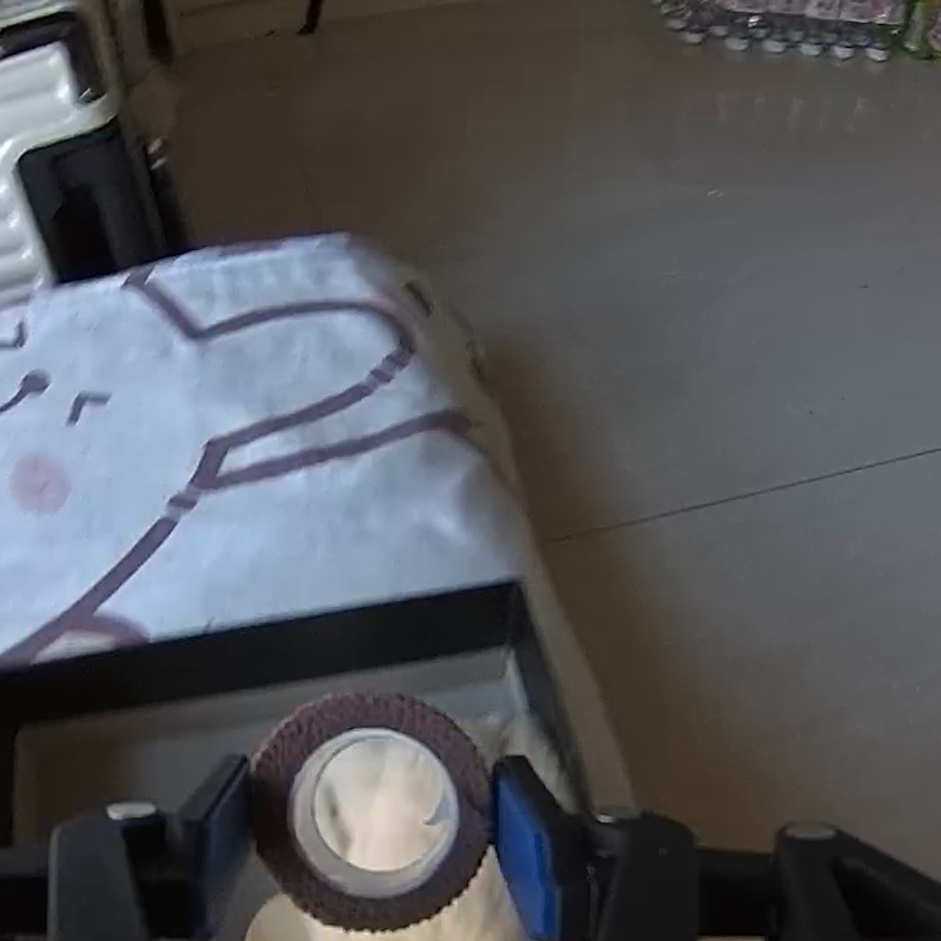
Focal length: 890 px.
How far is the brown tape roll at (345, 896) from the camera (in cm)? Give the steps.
Actual span: about 3.5 cm
Edges: (371, 694), (371, 929)
Span in the image = 929 - 694 = 235 px
Depth = focal length * actual span / span in the image = 890 * 3.5 / 235 = 13.3 cm
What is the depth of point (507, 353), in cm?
71.1
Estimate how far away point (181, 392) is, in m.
0.460
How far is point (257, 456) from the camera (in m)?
0.427
